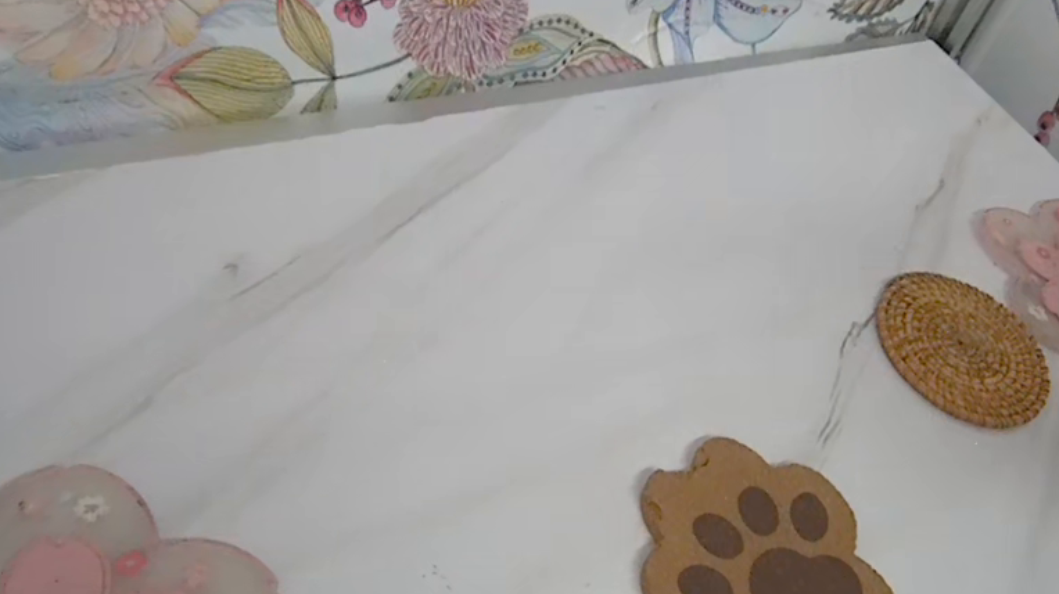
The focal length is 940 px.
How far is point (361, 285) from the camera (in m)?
0.459
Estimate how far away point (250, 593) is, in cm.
35.4
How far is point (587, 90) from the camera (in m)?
0.610
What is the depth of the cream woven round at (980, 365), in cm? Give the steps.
Actual span: about 10.8 cm
Edge pixels: (887, 287), (1038, 413)
Span in pixels = sqrt((1038 - 887)^2 + (413 - 287)^2) = 197 px
Depth = focal length * actual span / span in pixels = 940 * 10.8 / 197 = 51.5 cm
